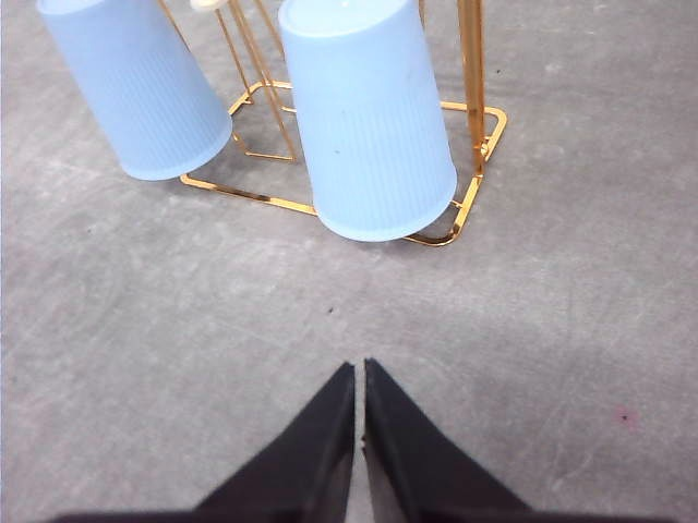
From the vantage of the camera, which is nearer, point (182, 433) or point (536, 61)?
point (182, 433)

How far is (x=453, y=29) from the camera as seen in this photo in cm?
43.0

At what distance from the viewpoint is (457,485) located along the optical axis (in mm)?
72

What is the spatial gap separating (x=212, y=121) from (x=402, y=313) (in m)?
0.17

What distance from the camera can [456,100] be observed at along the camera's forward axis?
0.38 m

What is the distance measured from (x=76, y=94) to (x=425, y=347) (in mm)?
454

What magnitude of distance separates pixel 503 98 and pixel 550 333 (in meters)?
0.19

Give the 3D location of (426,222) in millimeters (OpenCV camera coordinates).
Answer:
(36, -19, 256)

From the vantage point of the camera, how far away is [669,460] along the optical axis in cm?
20.9

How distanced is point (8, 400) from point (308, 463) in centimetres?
30.6

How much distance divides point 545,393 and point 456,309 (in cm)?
6.2

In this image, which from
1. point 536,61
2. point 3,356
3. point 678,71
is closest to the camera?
point 3,356

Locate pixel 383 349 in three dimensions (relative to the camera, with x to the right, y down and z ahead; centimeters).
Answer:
(1.4, 4.8, 26.7)

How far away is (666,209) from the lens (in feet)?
0.92

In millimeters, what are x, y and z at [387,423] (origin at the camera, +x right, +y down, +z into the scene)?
(5, 30, 92)

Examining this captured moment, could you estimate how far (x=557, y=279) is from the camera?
0.27 m

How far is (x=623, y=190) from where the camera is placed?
0.966ft

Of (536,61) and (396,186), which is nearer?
(396,186)

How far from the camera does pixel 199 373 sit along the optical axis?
283mm

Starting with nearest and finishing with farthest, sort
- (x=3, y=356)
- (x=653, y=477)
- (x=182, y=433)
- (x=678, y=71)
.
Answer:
(x=653, y=477) → (x=182, y=433) → (x=3, y=356) → (x=678, y=71)

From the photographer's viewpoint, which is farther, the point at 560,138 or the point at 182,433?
the point at 560,138

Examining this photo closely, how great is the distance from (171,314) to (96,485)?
0.10 metres

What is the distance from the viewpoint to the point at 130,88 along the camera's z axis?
28.2 cm
